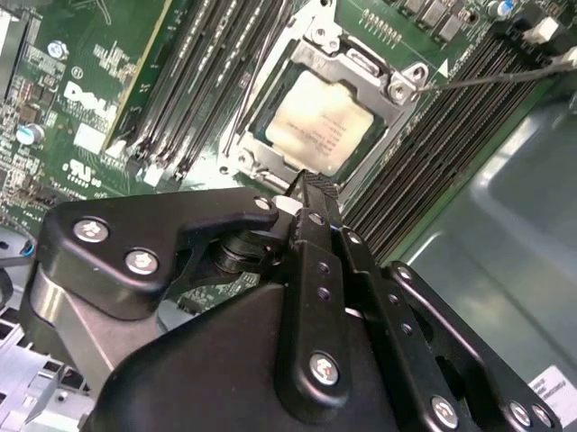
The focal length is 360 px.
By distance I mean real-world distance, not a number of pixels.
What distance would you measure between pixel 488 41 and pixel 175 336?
0.19m

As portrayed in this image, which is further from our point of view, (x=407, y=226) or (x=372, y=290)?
(x=407, y=226)

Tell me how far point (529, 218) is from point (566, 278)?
36mm

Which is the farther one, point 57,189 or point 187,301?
point 187,301

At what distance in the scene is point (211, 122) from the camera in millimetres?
180

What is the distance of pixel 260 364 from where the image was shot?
68mm

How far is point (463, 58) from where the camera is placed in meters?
0.17

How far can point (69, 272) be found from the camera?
0.220ft

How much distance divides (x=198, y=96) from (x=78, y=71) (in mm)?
58

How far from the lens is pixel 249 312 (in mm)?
79

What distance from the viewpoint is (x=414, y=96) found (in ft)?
0.59

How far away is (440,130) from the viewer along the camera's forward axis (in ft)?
0.61

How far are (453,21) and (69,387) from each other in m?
0.25

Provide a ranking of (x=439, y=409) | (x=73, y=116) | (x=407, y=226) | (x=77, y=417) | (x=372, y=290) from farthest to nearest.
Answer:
1. (x=407, y=226)
2. (x=73, y=116)
3. (x=77, y=417)
4. (x=372, y=290)
5. (x=439, y=409)

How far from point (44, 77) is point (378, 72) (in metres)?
0.16

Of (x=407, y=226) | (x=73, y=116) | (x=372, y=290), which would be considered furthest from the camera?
(x=407, y=226)

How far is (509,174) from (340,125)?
0.09 meters

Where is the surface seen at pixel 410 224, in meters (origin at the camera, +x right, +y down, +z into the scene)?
(0.073, 0.007, 0.211)

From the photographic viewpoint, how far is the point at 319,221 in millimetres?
129

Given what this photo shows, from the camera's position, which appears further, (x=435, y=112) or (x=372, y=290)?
(x=435, y=112)

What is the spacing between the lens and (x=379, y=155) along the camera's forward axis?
0.625 feet

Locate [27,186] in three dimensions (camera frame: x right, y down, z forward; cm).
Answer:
(-14.0, -1.4, 19.1)

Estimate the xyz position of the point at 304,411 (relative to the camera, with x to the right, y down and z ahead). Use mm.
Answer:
(3, 34, 60)
